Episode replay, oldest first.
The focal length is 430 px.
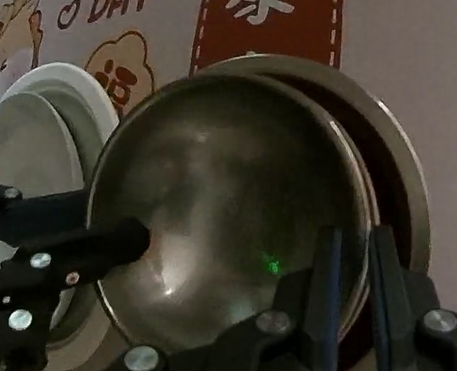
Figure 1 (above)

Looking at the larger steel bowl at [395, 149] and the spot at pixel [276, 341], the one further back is the larger steel bowl at [395, 149].
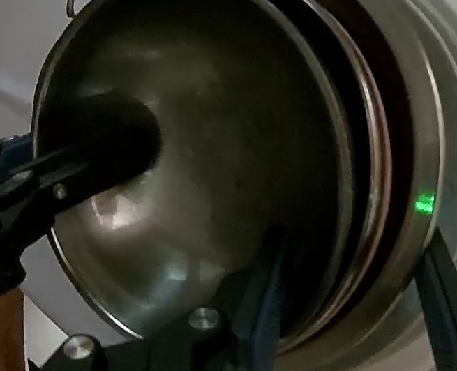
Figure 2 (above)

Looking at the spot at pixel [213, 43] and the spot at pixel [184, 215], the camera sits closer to the spot at pixel [213, 43].
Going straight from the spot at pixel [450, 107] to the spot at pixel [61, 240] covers 15.1 cm.
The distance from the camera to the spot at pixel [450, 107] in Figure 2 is 14.0 cm.
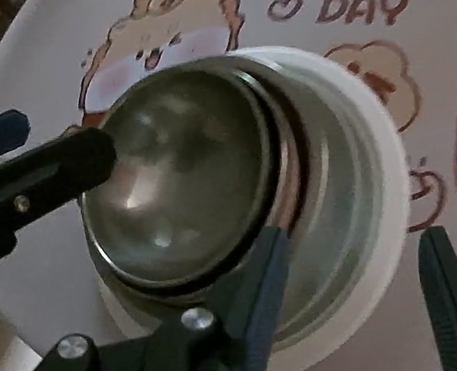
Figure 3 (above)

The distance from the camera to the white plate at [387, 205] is 21.8 cm.
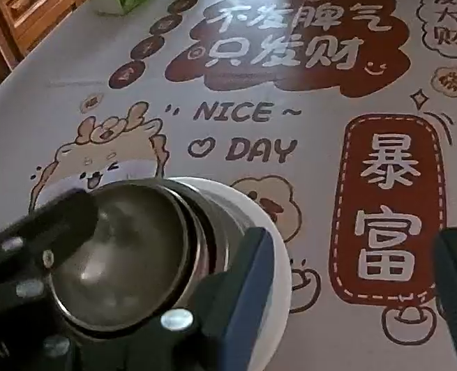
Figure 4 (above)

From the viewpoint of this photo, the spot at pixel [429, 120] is 39.3 cm away.
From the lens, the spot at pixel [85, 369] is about 8.4 cm away.
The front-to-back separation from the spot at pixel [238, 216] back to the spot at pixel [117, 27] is 35.7 cm.
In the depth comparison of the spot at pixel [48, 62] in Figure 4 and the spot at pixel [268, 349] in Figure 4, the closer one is the spot at pixel [268, 349] in Figure 4.
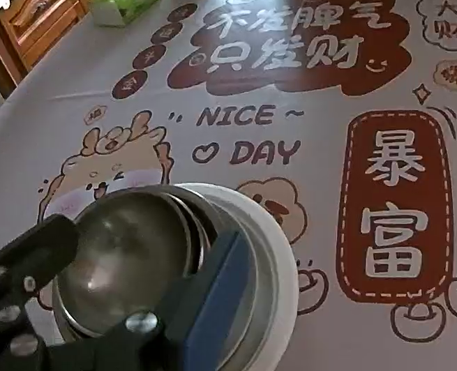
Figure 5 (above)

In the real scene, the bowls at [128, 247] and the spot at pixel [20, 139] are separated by 41.9 cm, point to point.
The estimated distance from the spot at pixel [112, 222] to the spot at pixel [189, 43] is 40.6 cm.
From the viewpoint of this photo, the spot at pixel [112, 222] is 30.7 cm away.
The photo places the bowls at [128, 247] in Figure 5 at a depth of 29.6 cm.
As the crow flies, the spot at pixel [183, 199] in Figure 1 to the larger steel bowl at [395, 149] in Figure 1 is 8.6 cm.
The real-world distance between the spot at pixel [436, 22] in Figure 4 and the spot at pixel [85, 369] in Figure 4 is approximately 58.4 cm.
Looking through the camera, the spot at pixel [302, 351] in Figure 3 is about 21.4 cm away.
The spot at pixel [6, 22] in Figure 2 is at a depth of 36.2 cm.
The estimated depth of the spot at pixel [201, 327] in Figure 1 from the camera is 16.0 cm.
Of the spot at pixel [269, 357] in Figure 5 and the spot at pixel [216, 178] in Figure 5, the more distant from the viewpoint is the spot at pixel [216, 178] in Figure 5.
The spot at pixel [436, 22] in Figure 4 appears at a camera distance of 50.2 cm.
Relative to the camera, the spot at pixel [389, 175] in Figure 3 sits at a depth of 22.3 cm.
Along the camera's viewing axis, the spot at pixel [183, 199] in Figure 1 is 17.4 cm out.
